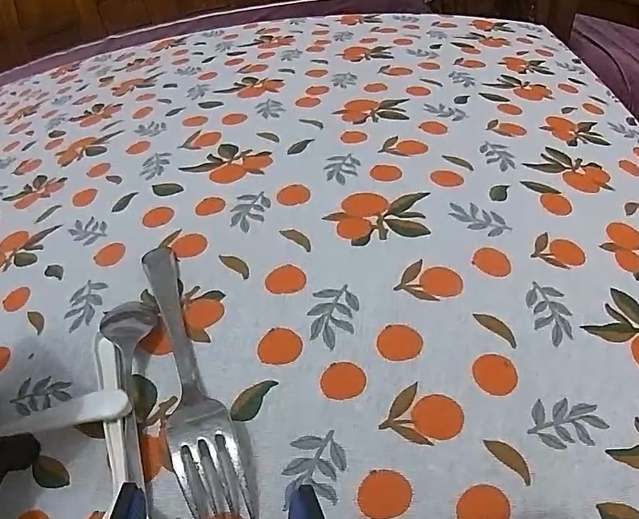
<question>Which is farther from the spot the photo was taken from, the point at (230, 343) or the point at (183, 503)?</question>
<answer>point at (230, 343)</answer>
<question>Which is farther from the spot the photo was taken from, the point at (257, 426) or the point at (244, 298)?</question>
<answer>point at (244, 298)</answer>
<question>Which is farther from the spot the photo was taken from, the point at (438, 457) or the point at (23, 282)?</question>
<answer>point at (23, 282)</answer>
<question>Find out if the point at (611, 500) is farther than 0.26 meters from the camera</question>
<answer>No.</answer>
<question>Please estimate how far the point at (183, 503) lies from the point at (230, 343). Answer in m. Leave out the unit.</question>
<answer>0.080</answer>
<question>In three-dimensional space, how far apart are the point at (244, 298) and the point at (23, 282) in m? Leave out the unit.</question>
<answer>0.156</answer>
